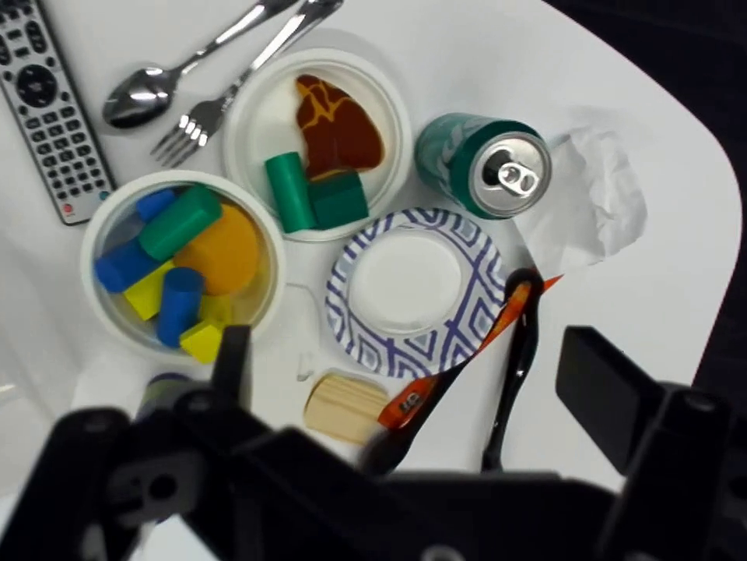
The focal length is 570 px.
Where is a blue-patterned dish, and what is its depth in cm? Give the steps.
Pixel: (418, 277)
Edges: (344, 249), (486, 334)
Span in the image = sqrt((486 - 344)^2 + (334 - 249)^2) = 165 px
Physical span: about 14.4 cm
Distance from the camera = focal length * physical span / span in the image = 570 * 14.4 / 165 = 49.7 cm
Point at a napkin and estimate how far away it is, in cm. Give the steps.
Pixel: (583, 223)
Edges: (551, 141), (599, 260)
Span in the image = sqrt((599 - 551)^2 + (260 - 141)^2) = 128 px
Physical span: about 10.9 cm
Distance from the camera = focal length * physical span / span in the image = 570 * 10.9 / 128 = 48.5 cm
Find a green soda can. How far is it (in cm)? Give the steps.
Pixel: (483, 157)
Edges: (475, 214), (489, 118)
Span in the image = sqrt((489 - 475)^2 + (214 - 118)^2) = 97 px
Physical span: about 6.1 cm
Distance from the camera = focal length * physical span / span in the image = 570 * 6.1 / 97 = 35.8 cm
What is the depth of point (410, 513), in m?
0.077
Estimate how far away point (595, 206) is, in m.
0.447
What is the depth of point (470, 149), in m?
0.360
